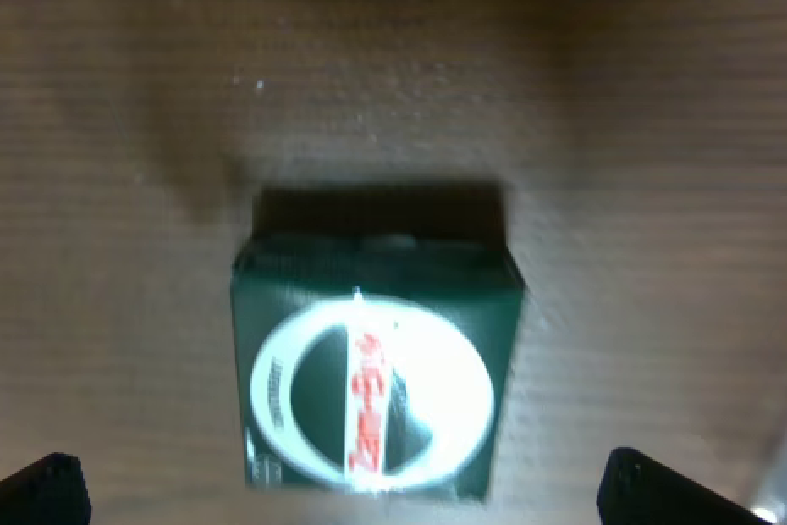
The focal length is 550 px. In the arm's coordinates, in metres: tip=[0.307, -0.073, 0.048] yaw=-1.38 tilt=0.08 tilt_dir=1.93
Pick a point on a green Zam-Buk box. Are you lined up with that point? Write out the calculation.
Green Zam-Buk box: pixel (379, 315)
Where the gripper would land: (336, 374)
Offset right in the image ≈ 0.008 m
Offset up in the image ≈ 0.016 m
Image right, in the arm's axes = (cos(yaw), sin(yaw)) = (cos(-1.38), sin(-1.38)) = (0.190, -0.982)
Image up, in the arm's axes = (-sin(yaw), cos(yaw)) = (0.982, 0.190)
Move = offset right * image right + offset up * image up = 0.008 * (0.190, -0.982) + 0.016 * (0.982, 0.190) = (0.017, -0.005) m
New position = tip + move = (0.307, -0.073) + (0.017, -0.005) = (0.324, -0.078) m
Length of the move = sqrt(0.017^2 + (-0.005)^2) = 0.018 m
Lined up (within 0.02 m)? 0.018 < 0.02, so yes
